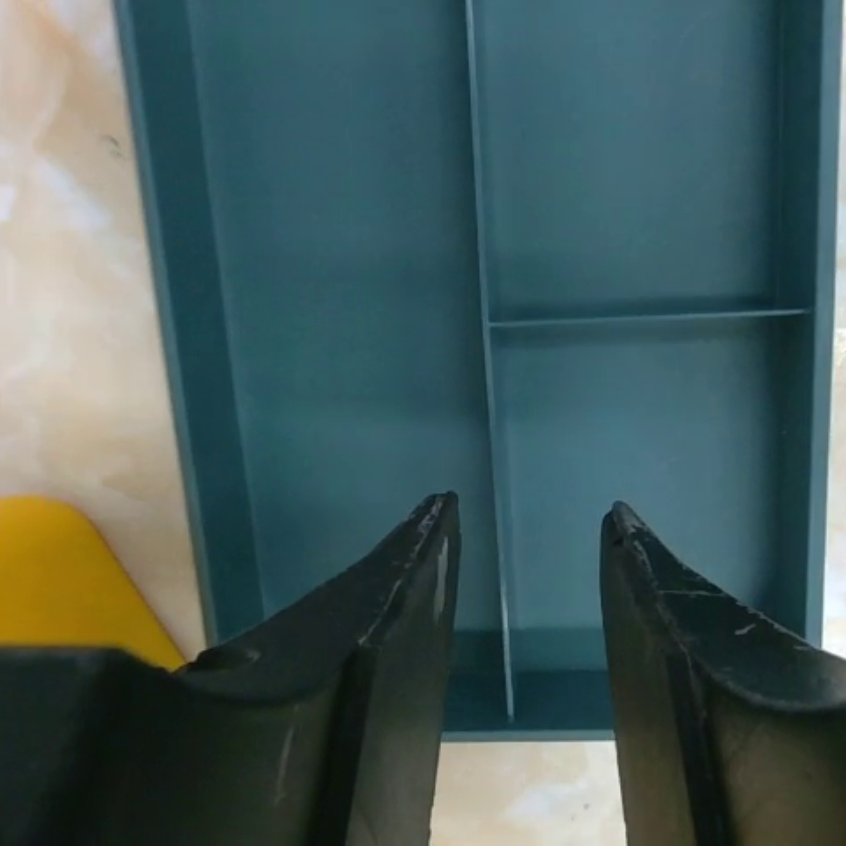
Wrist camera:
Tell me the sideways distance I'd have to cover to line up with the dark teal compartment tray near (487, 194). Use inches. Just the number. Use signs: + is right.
-0.4
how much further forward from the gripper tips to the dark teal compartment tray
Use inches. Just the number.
3.5
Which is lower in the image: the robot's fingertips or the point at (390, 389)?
the robot's fingertips
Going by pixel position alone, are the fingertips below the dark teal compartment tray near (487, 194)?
yes
